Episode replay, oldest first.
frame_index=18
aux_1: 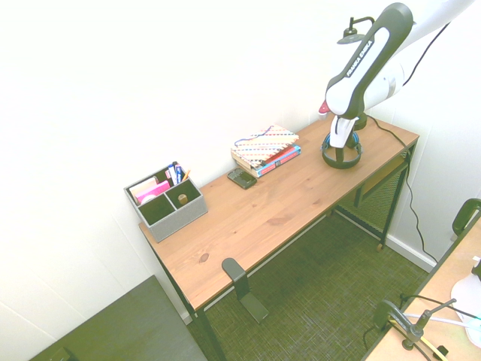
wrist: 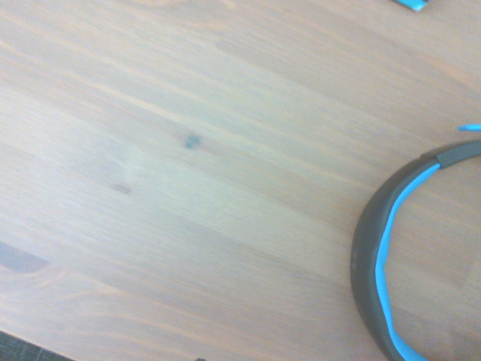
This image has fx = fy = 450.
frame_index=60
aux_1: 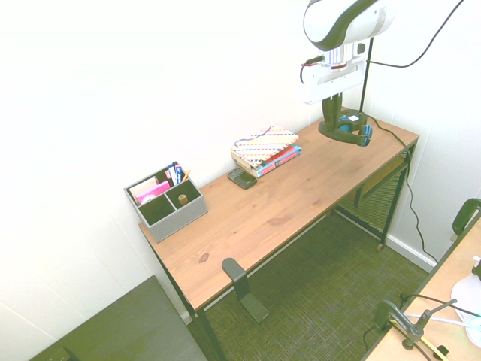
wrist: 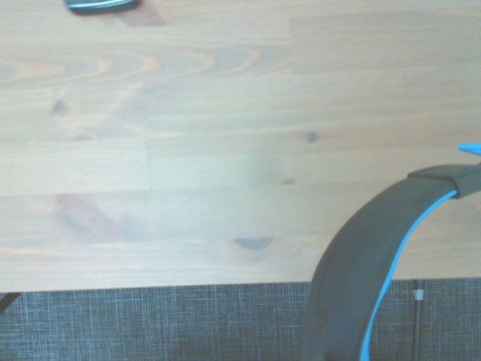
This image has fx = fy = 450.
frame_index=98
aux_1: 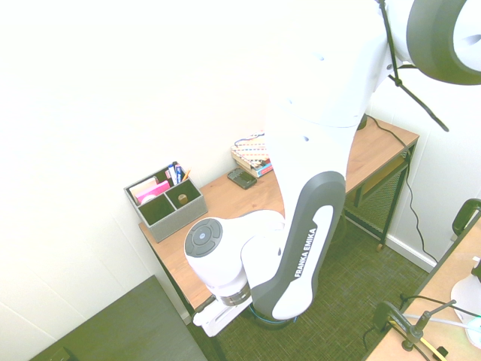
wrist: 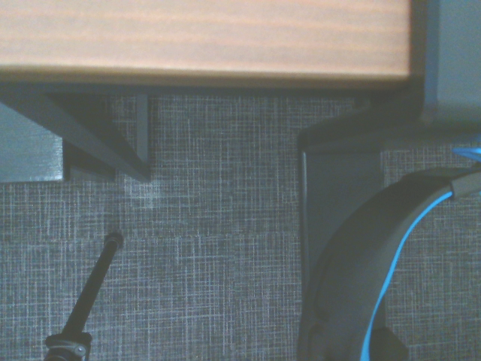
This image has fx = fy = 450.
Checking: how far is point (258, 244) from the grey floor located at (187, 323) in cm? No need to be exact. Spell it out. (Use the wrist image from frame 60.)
Eighty-three centimetres
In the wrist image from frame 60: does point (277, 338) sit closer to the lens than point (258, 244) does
No
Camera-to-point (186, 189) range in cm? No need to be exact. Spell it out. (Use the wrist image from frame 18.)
Twenty-four centimetres
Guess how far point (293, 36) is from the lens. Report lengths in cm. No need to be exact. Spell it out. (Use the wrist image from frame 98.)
Eleven centimetres
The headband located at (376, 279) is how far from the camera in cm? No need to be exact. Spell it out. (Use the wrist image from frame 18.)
Twenty-three centimetres
